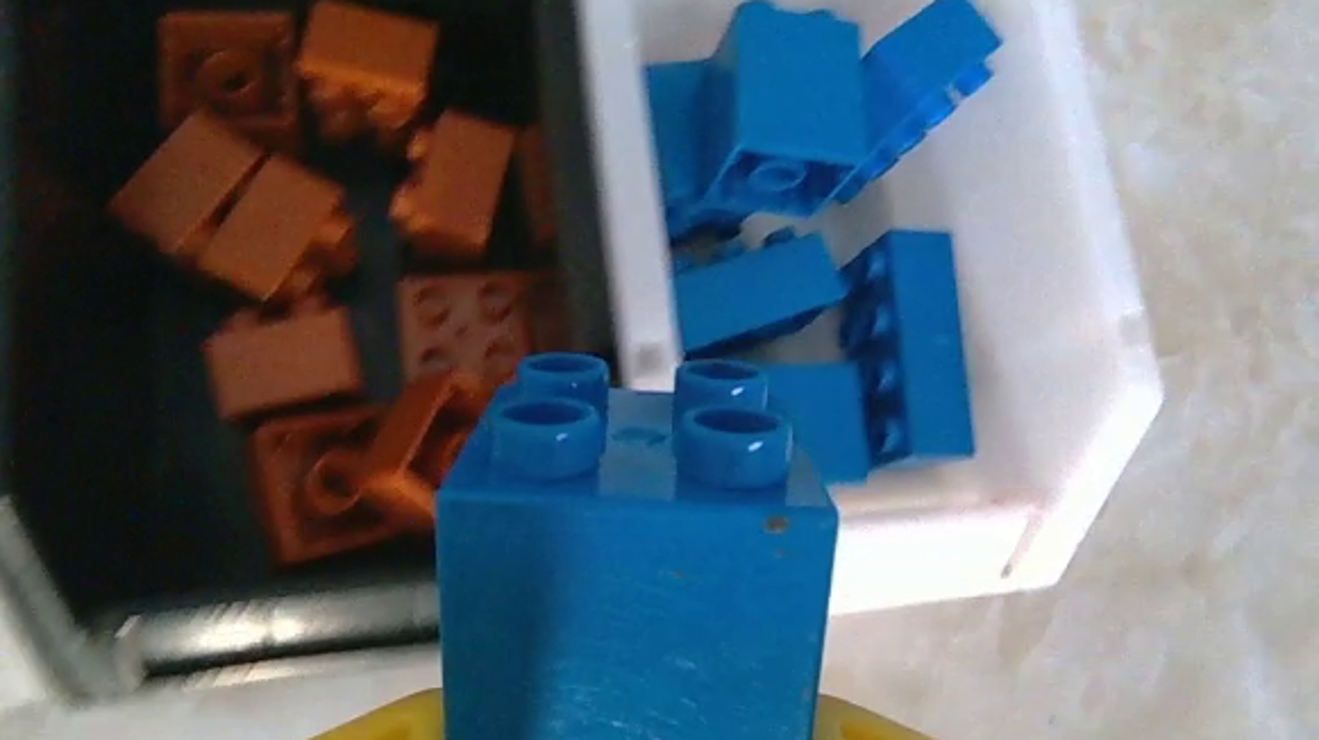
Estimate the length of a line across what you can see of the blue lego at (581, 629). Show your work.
True size ≈ 3.1 cm
Edge pixels: (441, 629), (822, 629)
Size in pixels = 822 − 441 = 381 px
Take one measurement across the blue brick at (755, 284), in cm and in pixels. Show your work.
True size ≈ 2.3 cm
Edge pixels: (747, 251), (768, 337)
Size in pixels = √((768 − 747)² + (337 − 251)²) = 89 px
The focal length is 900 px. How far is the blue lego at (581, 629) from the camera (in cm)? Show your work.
Distance = focal length × true size / size in pixels = 900 × 3.1 / 381 = 7.3 cm
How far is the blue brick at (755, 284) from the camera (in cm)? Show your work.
Distance = focal length × true size / size in pixels = 900 × 2.3 / 89 = 23.3 cm
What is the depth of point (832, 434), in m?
0.228
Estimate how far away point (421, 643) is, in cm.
20.4
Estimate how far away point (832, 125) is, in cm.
21.1
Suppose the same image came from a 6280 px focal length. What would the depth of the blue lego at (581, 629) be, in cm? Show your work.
Distance = focal length × true size / size in pixels = 6280 × 3.1 / 381 = 51.1 cm
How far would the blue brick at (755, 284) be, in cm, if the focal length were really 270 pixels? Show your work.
Distance = focal length × true size / size in pixels = 270 × 2.3 / 89 = 7.0 cm
